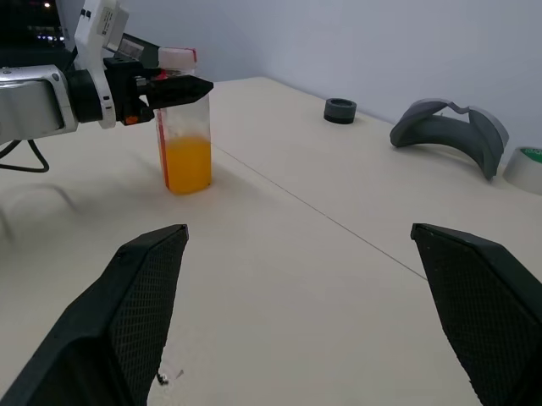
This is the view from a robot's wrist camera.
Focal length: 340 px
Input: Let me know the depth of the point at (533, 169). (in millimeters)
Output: 471 millimeters
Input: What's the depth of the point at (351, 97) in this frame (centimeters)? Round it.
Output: 77 centimeters
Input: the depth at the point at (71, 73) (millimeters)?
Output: 289 millimeters
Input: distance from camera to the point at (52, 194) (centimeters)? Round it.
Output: 38 centimeters
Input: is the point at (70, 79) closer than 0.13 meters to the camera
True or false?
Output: false
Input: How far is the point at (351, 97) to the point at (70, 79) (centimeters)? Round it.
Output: 62 centimeters
